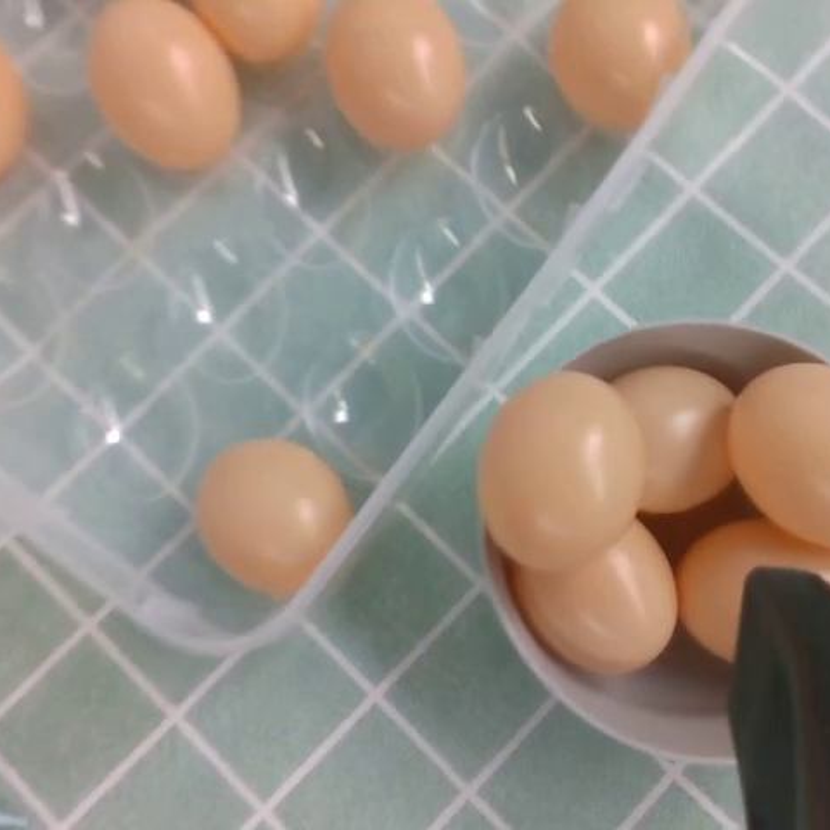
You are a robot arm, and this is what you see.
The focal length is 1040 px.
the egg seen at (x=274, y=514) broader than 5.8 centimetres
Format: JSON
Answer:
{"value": false}
